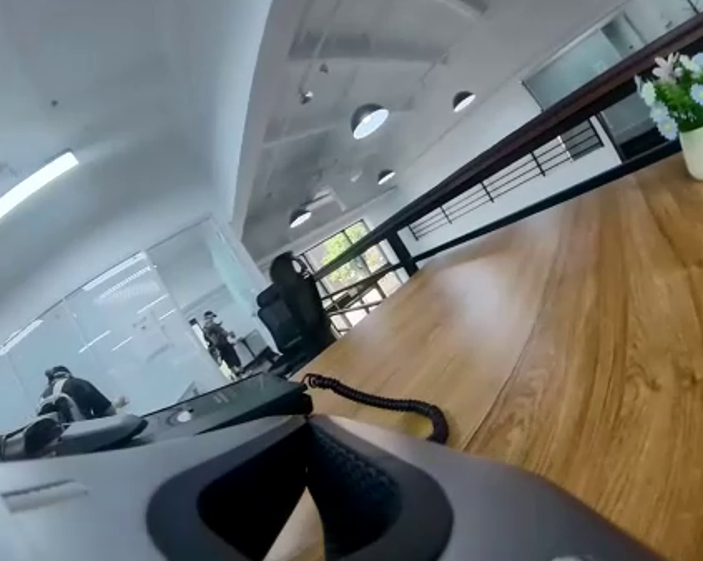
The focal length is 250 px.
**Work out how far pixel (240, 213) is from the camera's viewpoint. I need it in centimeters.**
291.2 centimeters

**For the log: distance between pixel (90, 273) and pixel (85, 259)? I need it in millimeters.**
188 millimeters

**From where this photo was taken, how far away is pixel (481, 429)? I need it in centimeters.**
20.5 centimeters

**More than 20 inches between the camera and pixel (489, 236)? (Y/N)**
Y

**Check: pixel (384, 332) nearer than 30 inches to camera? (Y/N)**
Y

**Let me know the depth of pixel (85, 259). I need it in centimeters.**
195.0 centimeters

